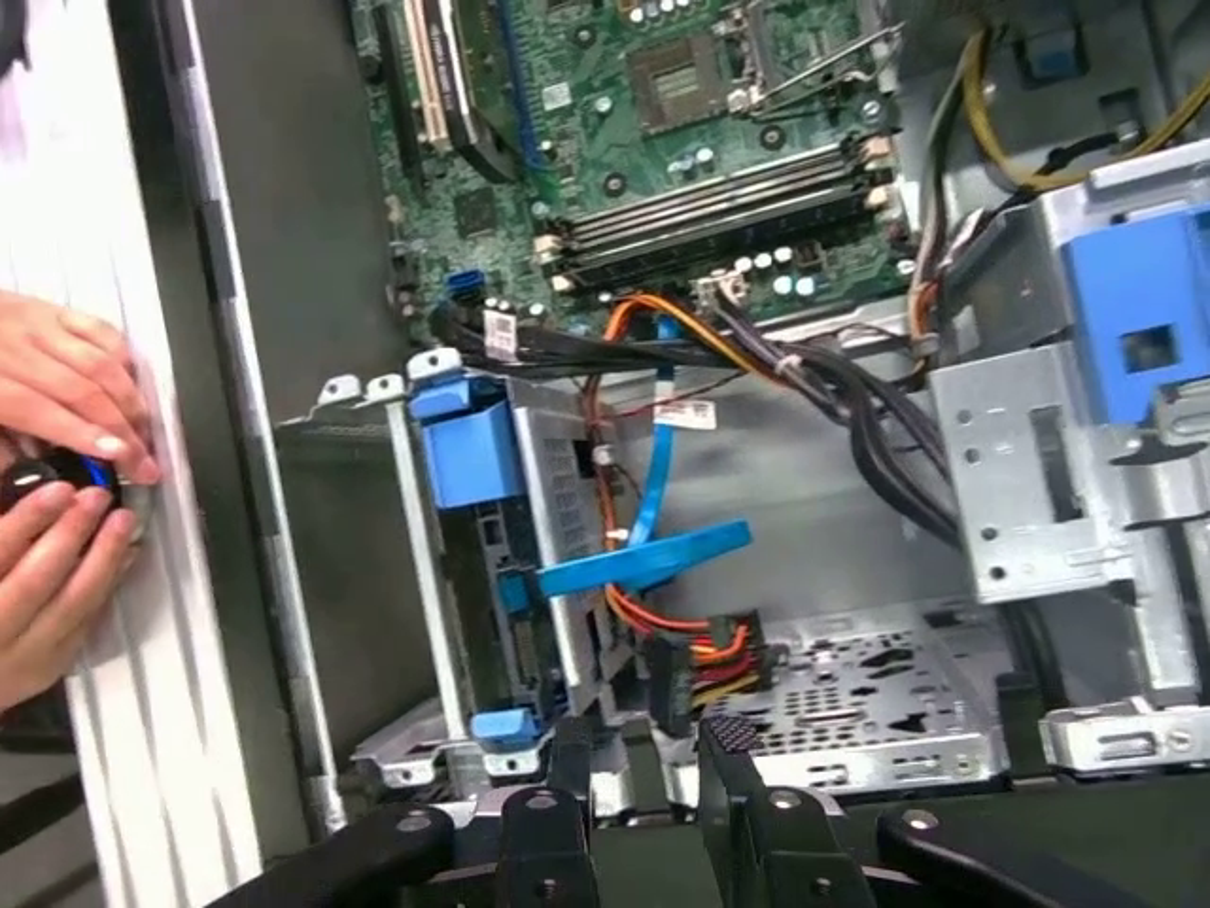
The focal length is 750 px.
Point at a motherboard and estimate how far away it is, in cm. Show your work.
Pixel: (581, 152)
Opposite edges: (382, 169), (892, 158)
Span in pixels = √((892 - 382)² + (169 - 158)²) = 510 px
Actual span ≈ 25.0 cm
Distance from the camera = focal length × actual span / span in pixels = 750 × 25.0 / 510 = 36.8 cm
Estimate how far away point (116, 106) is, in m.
0.457
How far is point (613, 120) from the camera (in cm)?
35.9
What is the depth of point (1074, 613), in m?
0.213
